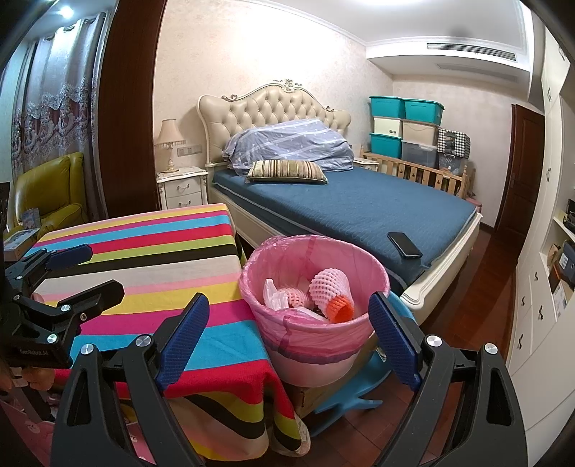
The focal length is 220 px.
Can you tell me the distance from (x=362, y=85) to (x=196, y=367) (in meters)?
3.941

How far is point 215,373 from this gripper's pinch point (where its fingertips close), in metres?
0.166

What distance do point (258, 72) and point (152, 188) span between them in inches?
78.32

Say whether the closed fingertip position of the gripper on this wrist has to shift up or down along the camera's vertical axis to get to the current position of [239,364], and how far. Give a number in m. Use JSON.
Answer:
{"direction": "down", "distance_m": 0.111}

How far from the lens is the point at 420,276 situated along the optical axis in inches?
28.16

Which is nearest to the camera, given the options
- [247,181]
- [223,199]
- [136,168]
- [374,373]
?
[374,373]

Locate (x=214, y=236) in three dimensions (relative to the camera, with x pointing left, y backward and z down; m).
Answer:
(0.175, -0.492, -0.001)

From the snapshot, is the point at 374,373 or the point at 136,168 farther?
the point at 136,168

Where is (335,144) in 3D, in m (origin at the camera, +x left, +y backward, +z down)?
(-0.465, -2.071, -0.936)

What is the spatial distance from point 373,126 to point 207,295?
387.9 centimetres

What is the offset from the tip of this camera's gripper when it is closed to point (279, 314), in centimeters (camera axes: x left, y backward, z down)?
(1.4, -13.0, 5.7)

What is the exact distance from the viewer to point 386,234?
0.827 m

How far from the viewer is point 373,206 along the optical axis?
1.130m

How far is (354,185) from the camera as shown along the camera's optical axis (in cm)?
156.4

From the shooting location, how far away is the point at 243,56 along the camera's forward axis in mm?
1797

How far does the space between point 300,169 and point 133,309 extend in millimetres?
1395

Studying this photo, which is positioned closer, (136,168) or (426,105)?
(136,168)

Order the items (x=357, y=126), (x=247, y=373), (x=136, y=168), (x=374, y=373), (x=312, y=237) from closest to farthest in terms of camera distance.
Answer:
(x=247, y=373) < (x=312, y=237) < (x=374, y=373) < (x=136, y=168) < (x=357, y=126)

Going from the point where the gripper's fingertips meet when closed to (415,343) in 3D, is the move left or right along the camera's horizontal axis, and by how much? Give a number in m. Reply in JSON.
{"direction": "right", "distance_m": 0.051}

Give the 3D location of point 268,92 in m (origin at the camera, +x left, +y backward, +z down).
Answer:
(0.228, -2.051, -1.592)

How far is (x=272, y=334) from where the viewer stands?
0.907 feet

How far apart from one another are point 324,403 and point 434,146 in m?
3.183

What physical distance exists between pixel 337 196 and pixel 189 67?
6.426 feet

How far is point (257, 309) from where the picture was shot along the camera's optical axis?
10.83 inches

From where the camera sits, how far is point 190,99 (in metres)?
1.711

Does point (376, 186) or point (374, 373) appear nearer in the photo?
point (374, 373)

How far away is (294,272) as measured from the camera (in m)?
0.448
